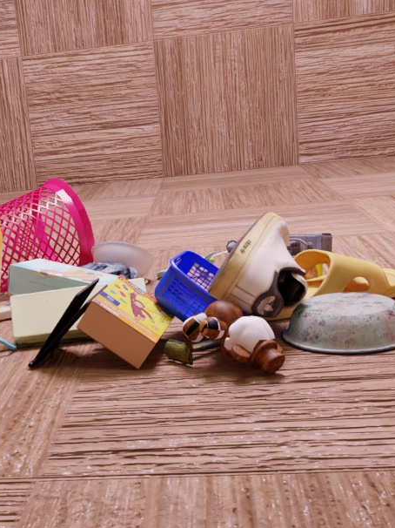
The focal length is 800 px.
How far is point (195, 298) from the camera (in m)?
0.989
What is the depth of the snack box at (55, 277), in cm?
122.0
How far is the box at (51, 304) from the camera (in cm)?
107.9
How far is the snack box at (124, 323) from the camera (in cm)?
98.0
